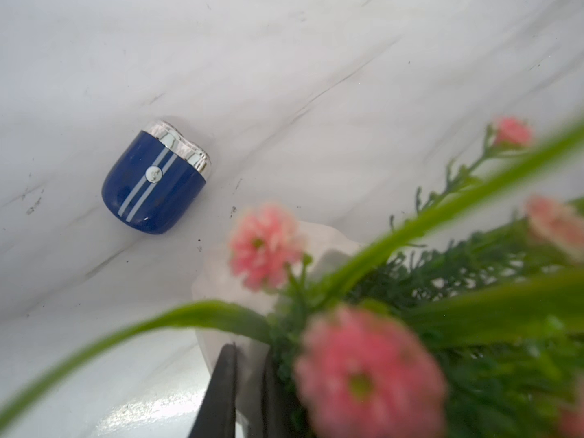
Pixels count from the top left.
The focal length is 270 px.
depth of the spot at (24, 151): 6.6 inches
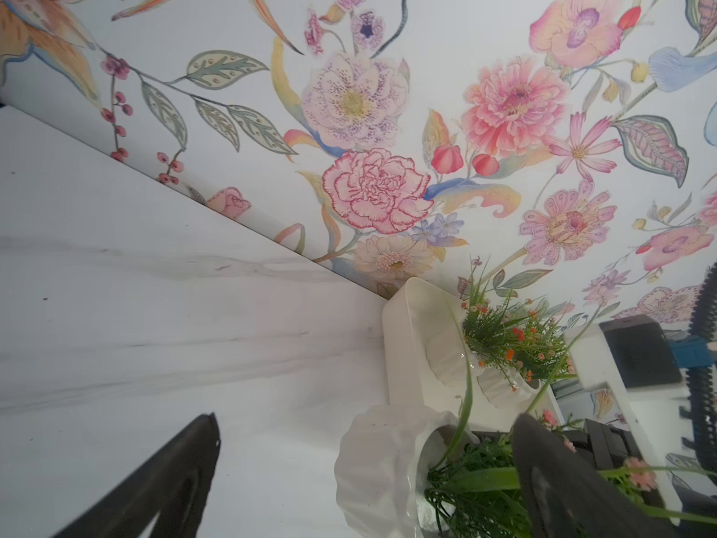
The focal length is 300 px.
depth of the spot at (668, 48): 12.0 inches
